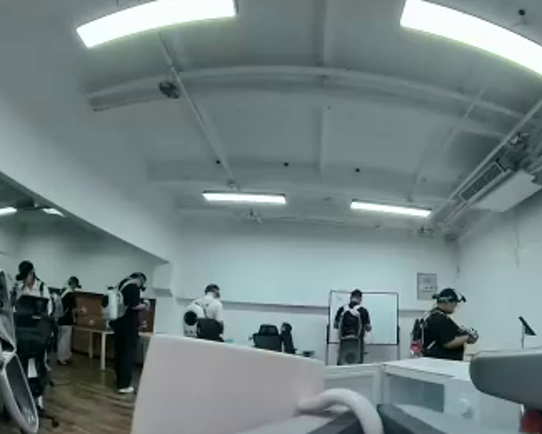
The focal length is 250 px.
(1) Along the viewing direction, how far away is the surface at x=499, y=85?
(A) 1.02 m (B) 1.88 m (C) 0.55 m (D) 0.30 m
Solution: B
(2) Could you estimate how much farther the surface at x=474, y=191 is from the camera than the surface at x=462, y=124?
(A) 0.12 m (B) 0.63 m (C) 0.36 m (D) 0.21 m
Solution: C
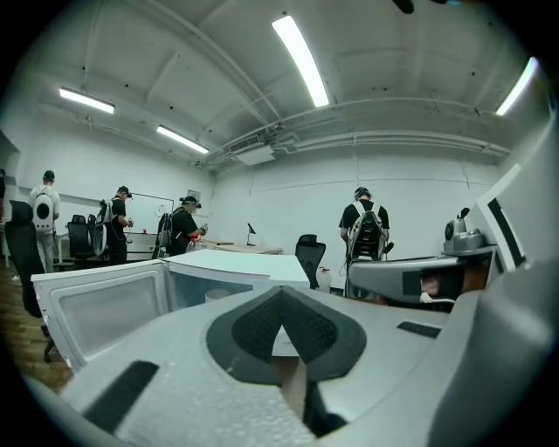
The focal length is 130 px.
(3) Along the viewing direction, how far away is the surface at x=235, y=130?
(A) 4.98 m (B) 2.81 m
Solution: B
(4) Could you estimate how much farther the surface at x=195, y=218 is from the camera than the surface at x=294, y=159?
(A) 1.25 m (B) 0.79 m (C) 1.98 m
Solution: B
